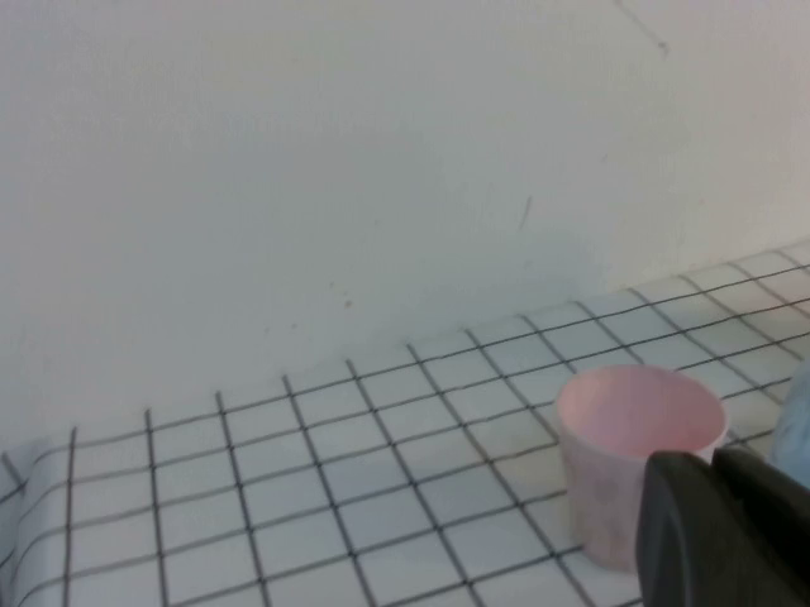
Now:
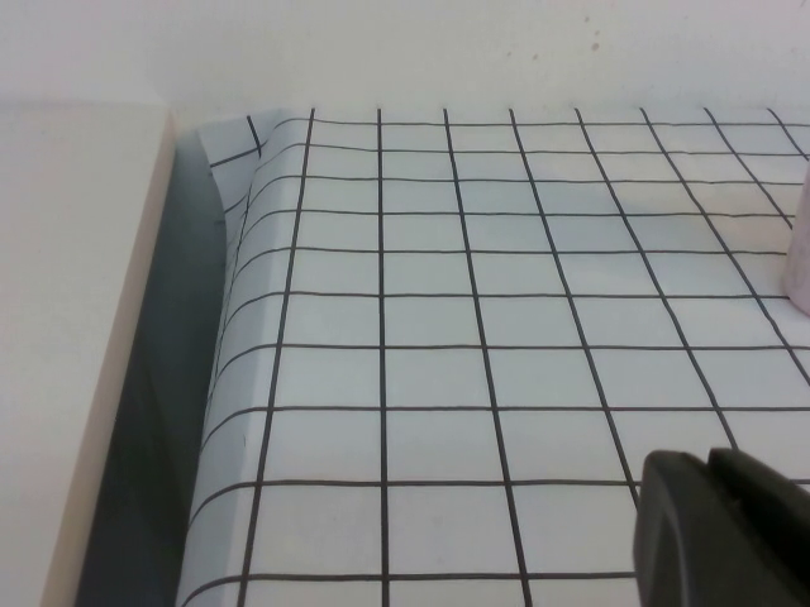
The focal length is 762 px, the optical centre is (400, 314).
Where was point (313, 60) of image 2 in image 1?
[62, 383]
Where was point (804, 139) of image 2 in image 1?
[562, 342]
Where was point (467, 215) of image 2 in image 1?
[256, 530]
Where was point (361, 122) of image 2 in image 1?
[129, 433]
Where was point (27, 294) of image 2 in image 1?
out of view
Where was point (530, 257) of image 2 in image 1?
[328, 568]
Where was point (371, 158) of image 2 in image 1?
[143, 481]
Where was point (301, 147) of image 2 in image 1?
[63, 488]
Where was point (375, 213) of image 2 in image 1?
[154, 555]
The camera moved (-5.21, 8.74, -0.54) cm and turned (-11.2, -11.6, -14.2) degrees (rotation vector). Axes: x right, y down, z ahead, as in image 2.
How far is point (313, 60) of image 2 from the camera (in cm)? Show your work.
In image 1: (62, 383)
Lens distortion: small
Without the rotation = (62, 383) rotated by (11.2, 11.6, 14.2) degrees = (242, 173)
Parallax in y = 173 - 60 = 113 px
Pixels from centre = 173 - 314 = -141 px
Depth = (focal length * move down - pixels from centre * move ahead) / parallax = (762 * 8.74 - (-141) * (-0.54)) / 113 = (6659.88 - 76.14) / 113 = 6583.74 / 113 = 58.3 cm
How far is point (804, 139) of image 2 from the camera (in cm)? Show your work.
In image 1: (562, 342)
Lens distortion: small
Without the rotation = (562, 342) rotated by (11.2, 11.6, 14.2) degrees = (740, 252)
Parallax in y = 252 - 139 = 113 px
Pixels from centre = 252 - 314 = -62 px
Depth = (focal length * move down - pixels from centre * move ahead) / parallax = (762 * 8.74 - (-62) * (-0.54)) / 113 = (6659.88 - 33.48) / 113 = 6626.4 / 113 = 58.6 cm
